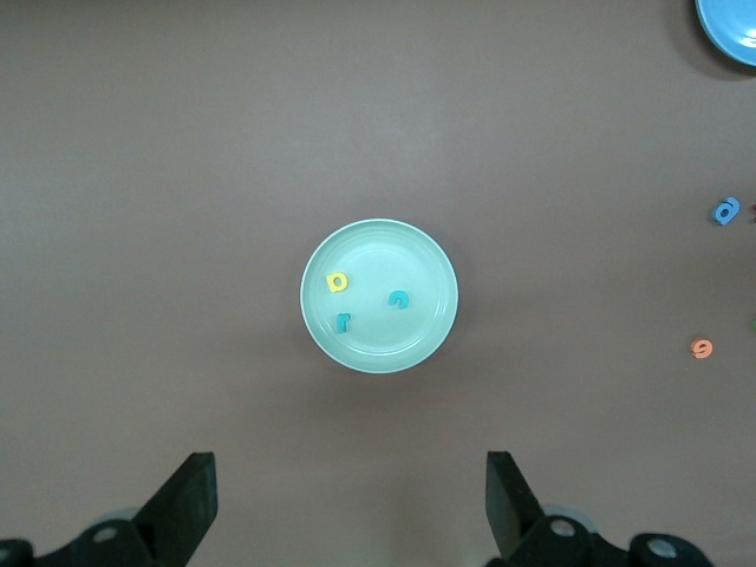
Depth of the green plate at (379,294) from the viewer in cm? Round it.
Around 59 centimeters
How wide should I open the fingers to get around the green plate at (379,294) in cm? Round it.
Around 20 centimeters
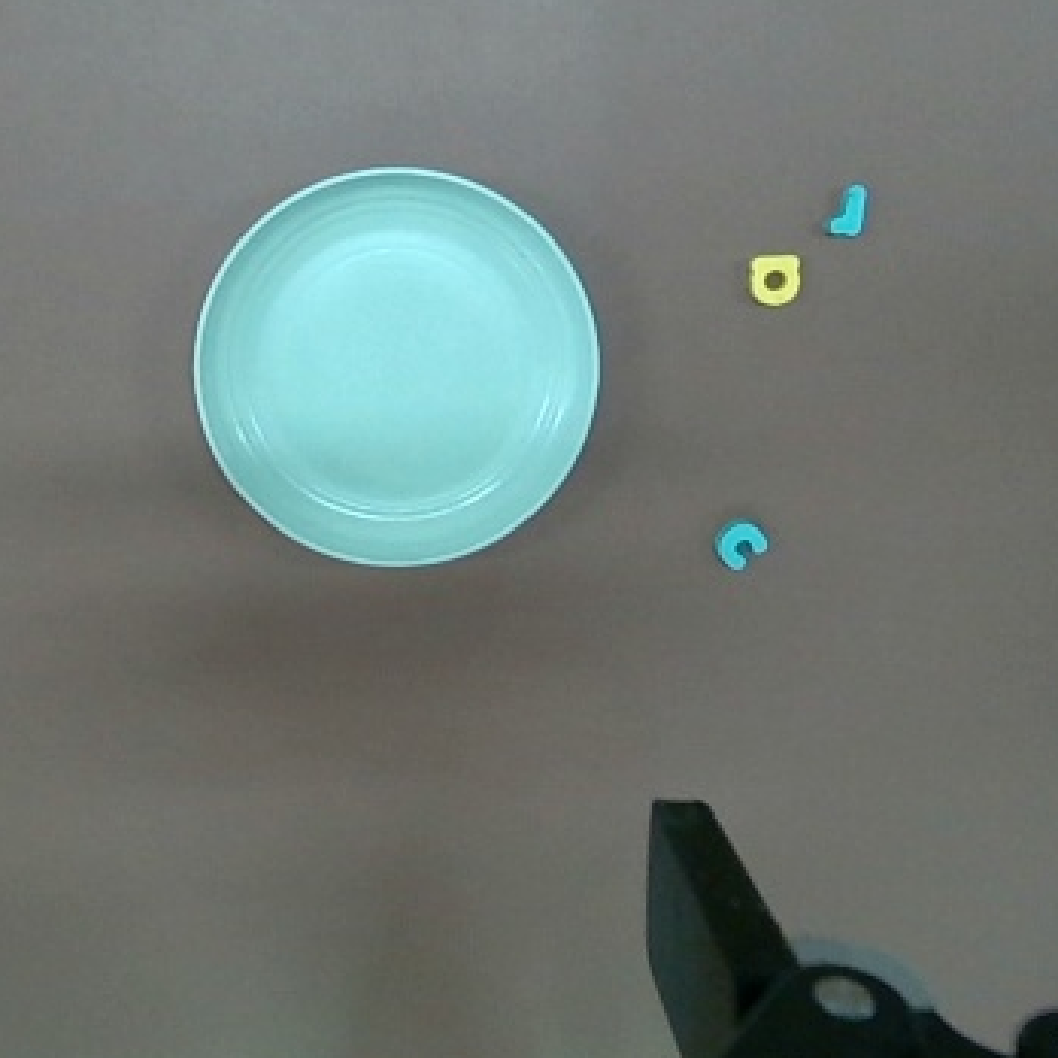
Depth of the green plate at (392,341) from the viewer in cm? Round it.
Around 59 centimeters
